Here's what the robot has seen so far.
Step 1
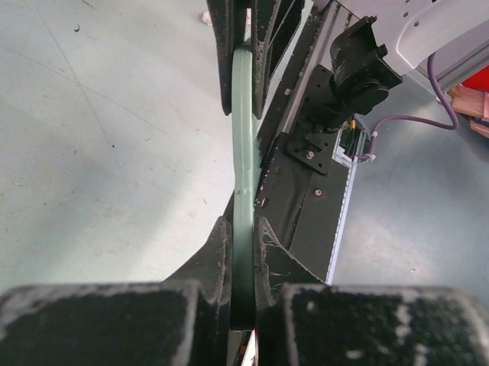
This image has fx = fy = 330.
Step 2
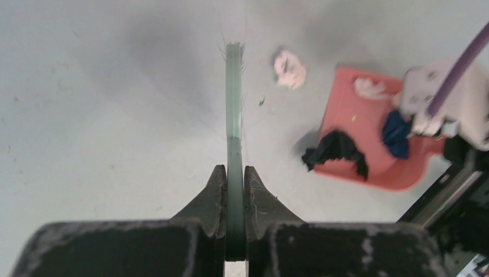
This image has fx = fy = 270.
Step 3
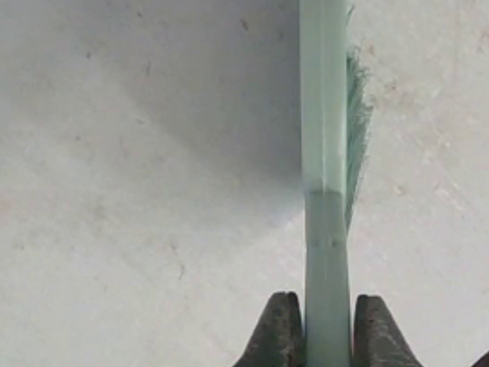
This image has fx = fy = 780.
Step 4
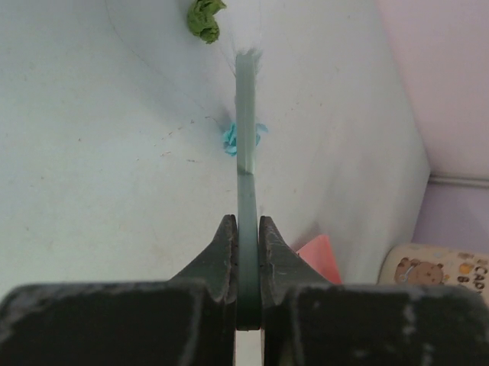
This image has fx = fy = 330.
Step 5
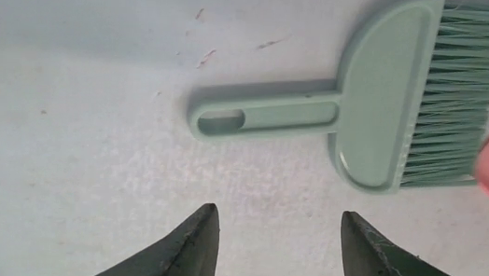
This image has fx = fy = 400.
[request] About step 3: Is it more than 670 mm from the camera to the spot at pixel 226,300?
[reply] No.
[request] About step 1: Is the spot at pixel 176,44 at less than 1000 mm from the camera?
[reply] Yes.
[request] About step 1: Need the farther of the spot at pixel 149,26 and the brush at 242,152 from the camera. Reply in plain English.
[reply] Checking the spot at pixel 149,26 against the brush at 242,152, the farther from the camera turns out to be the spot at pixel 149,26.
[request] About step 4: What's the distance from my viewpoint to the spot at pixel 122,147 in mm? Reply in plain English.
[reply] The distance between the lens and the spot at pixel 122,147 is 276 mm.
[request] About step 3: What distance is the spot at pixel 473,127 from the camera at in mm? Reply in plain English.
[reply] The camera is separated from the spot at pixel 473,127 by 280 mm.
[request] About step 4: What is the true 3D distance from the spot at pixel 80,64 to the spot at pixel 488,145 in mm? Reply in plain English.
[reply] The direct distance between the spot at pixel 80,64 and the spot at pixel 488,145 works out to 868 mm.
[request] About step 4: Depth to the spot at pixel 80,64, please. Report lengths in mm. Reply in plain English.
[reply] Looking through the camera, the spot at pixel 80,64 is about 247 mm away.
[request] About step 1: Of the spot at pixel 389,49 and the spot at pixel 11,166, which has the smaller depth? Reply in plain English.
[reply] Measured from the camera, the closer of the spot at pixel 389,49 and the spot at pixel 11,166 is the spot at pixel 11,166.
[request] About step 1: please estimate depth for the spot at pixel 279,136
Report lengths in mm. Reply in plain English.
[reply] The spot at pixel 279,136 appears at a camera distance of 457 mm.
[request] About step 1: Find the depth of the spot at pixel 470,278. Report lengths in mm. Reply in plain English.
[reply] The distance between the lens and the spot at pixel 470,278 is 508 mm.
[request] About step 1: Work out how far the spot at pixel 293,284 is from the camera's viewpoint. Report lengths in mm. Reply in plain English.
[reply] The camera's distance to the spot at pixel 293,284 comes out to 74 mm.
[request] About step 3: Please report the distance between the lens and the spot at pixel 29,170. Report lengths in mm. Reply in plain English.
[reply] Measured from the camera, the spot at pixel 29,170 is 280 mm away.
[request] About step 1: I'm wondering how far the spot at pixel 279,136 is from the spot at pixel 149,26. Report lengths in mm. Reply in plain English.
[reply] The straight-line distance between the spot at pixel 149,26 and the spot at pixel 279,136 is 227 mm.
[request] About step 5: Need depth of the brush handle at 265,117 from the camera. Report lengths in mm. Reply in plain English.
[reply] In camera coordinates, the brush handle at 265,117 has a depth of 215 mm.
